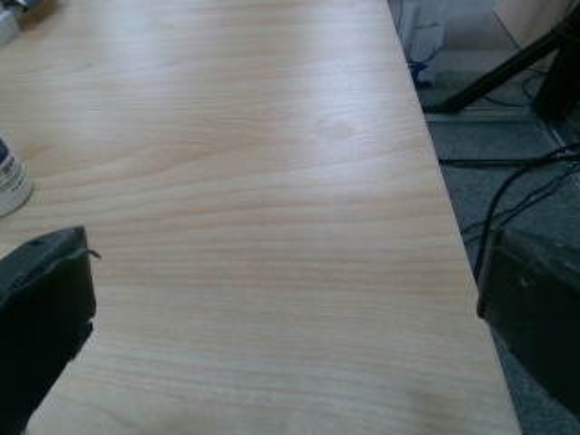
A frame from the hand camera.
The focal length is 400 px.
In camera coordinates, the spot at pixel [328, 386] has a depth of 11.4 cm.
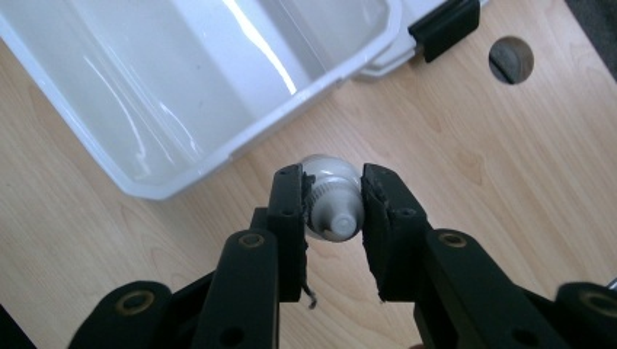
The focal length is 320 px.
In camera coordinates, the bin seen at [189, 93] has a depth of 27.9 cm.
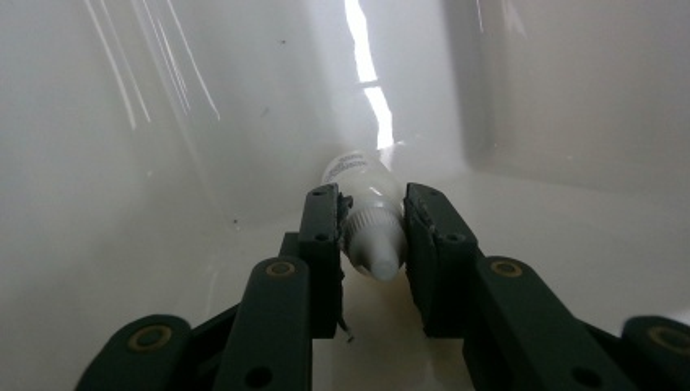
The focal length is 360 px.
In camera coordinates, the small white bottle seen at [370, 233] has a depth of 9.3 cm.
